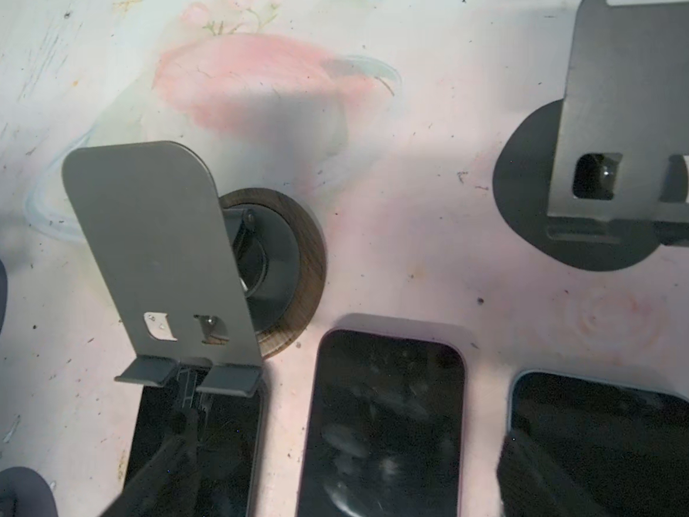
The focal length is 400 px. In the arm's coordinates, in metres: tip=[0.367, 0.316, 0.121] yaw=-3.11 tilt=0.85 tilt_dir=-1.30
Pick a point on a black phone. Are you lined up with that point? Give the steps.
Black phone: at (380, 474)
Where the gripper would land if it went straight down: (391, 418)
Offset right in the image ≈ -0.007 m
Offset up in the image ≈ -0.022 m
Image right, in the arm's axes = (cos(yaw), sin(yaw)) = (cos(-3.11), sin(-3.11)) = (-1.000, -0.032)
Image up, in the arm's axes = (-sin(yaw), cos(yaw)) = (0.032, -1.000)
Move = offset right * image right + offset up * image up = -0.007 * (-1.000, -0.032) + (-0.022) * (0.032, -1.000) = (0.006, 0.022) m
Goal = tip + move = (0.367, 0.316) + (0.006, 0.022) = (0.373, 0.338) m
Distance to move = sqrt(0.006^2 + 0.022^2) = 0.023 m
Lined up (within 0.02 m)? 0.023 >= 0.02, so no
